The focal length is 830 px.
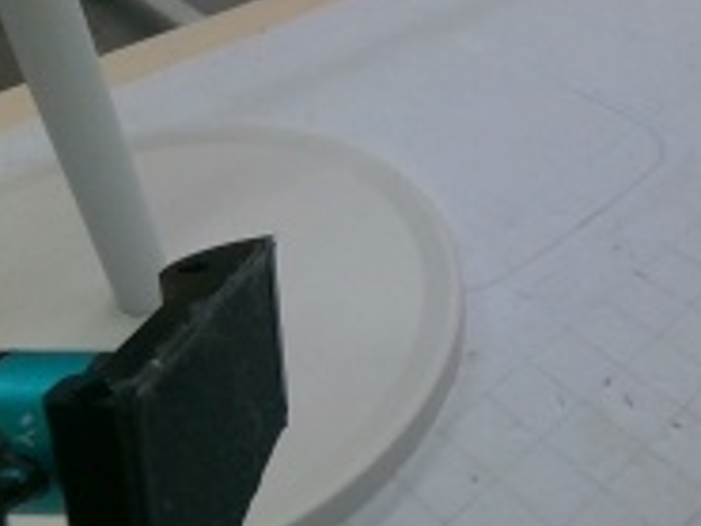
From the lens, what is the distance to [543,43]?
0.421 meters

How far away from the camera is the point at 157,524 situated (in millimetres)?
74

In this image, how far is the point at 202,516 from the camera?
0.082m

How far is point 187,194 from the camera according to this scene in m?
0.330

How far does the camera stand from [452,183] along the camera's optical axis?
0.338m

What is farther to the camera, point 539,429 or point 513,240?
point 513,240

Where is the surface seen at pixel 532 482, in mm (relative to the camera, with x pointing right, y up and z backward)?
(52, -63, -230)

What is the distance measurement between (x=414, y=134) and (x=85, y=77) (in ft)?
0.553

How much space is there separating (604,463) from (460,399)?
0.048 metres

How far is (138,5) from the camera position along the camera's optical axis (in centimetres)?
189.3

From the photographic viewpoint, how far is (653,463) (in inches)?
9.01

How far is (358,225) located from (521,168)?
0.080m

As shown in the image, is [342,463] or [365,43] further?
[365,43]

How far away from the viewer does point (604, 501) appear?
22.3 centimetres

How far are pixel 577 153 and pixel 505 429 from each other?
150mm

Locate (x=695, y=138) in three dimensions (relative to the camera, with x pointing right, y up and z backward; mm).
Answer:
(153, 56, -345)

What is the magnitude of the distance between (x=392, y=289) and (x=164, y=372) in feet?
0.675

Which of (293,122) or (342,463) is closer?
(342,463)

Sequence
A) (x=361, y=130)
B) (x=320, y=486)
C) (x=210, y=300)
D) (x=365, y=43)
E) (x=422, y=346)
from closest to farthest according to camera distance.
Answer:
1. (x=210, y=300)
2. (x=320, y=486)
3. (x=422, y=346)
4. (x=361, y=130)
5. (x=365, y=43)

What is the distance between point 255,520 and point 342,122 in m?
0.207

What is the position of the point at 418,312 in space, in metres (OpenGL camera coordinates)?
(0.023, -0.016, -0.271)

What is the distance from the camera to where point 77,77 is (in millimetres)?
229

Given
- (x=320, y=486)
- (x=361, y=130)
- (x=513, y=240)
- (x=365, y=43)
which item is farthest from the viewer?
(x=365, y=43)
